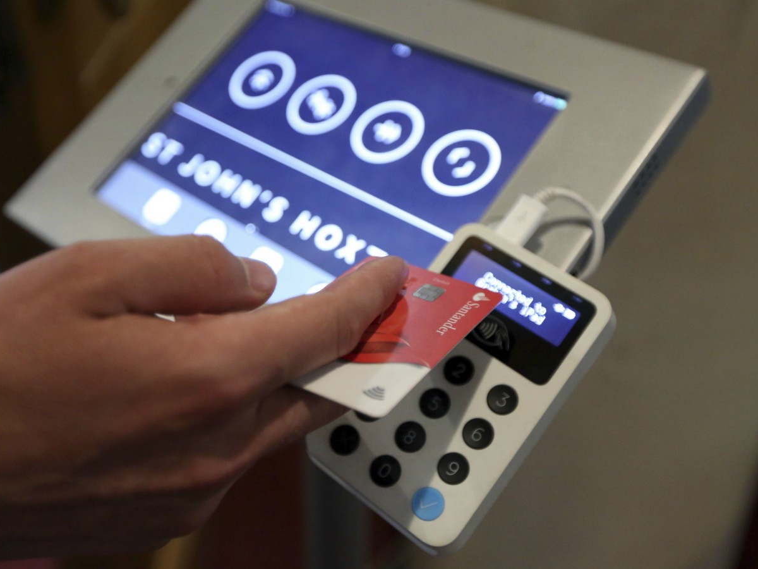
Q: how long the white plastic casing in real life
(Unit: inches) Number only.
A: 4
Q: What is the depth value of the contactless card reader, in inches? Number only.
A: 14
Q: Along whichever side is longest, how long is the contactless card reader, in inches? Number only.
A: 4
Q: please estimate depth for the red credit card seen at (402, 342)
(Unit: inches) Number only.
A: 12
